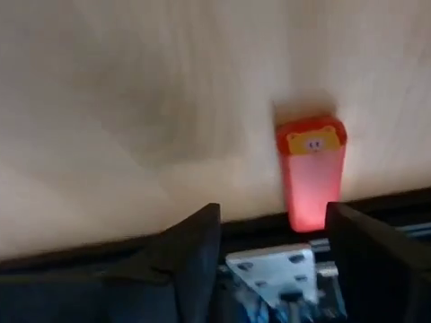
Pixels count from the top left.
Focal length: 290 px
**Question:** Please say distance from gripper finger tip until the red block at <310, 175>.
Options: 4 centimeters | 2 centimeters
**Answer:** 2 centimeters

